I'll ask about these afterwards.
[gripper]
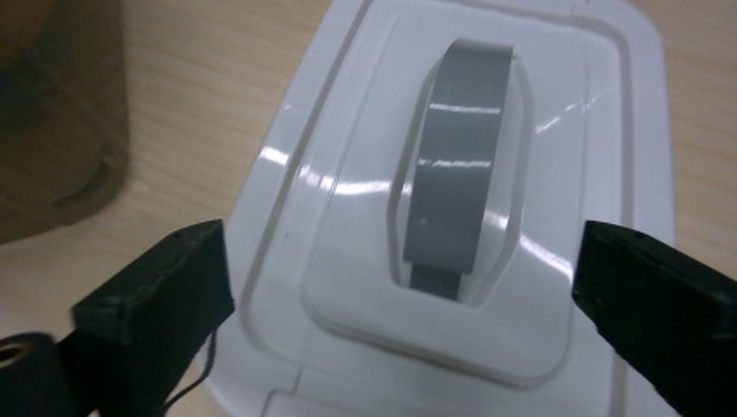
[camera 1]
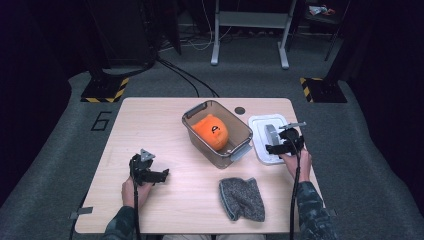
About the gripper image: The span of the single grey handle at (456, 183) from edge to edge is 25 mm.
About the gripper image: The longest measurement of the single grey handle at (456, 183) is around 93 mm.
